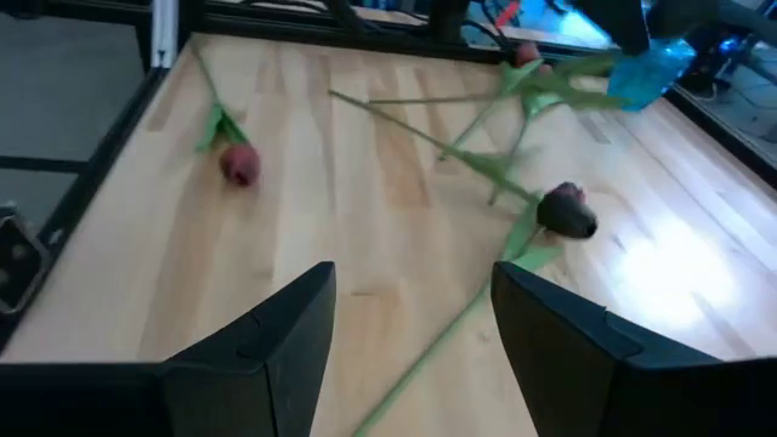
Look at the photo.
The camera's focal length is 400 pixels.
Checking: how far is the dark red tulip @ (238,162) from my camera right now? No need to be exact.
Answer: 32 cm
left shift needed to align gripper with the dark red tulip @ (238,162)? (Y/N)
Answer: Y
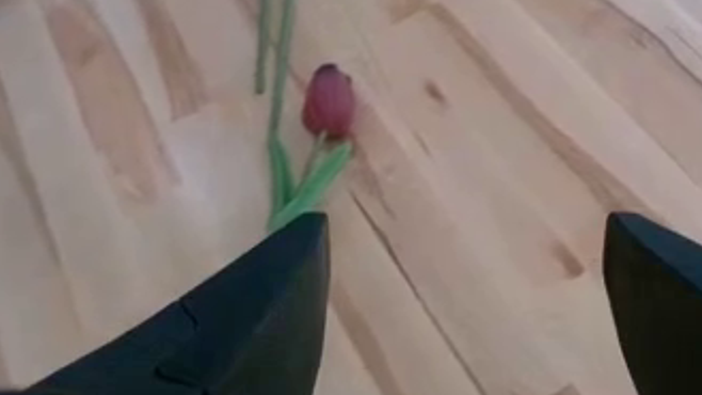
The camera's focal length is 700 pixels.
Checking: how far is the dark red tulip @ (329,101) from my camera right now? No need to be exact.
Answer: 44 cm
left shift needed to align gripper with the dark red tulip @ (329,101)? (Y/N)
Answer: Y
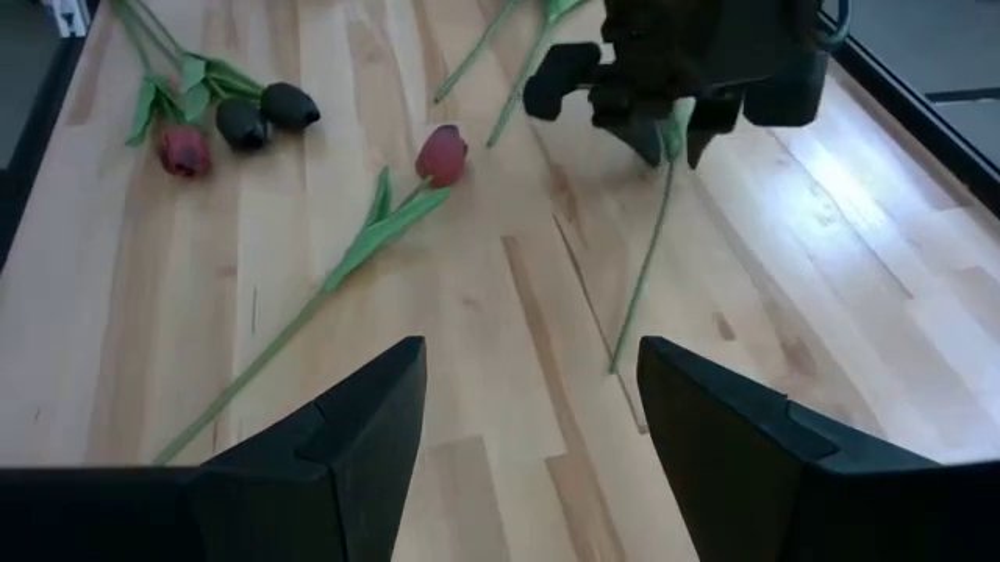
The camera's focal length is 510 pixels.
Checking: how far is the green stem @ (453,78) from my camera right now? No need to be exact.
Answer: 47 cm
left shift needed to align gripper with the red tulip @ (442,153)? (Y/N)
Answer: Y
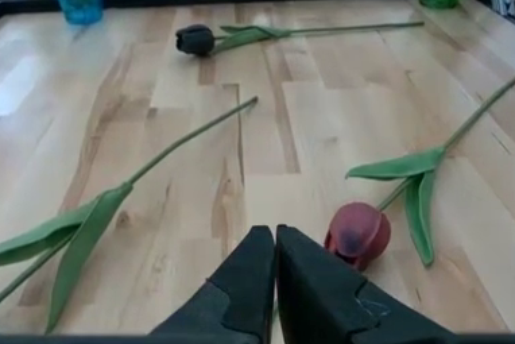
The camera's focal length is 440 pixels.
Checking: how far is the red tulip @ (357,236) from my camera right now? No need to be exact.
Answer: 24 cm
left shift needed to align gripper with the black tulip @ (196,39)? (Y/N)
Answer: Y
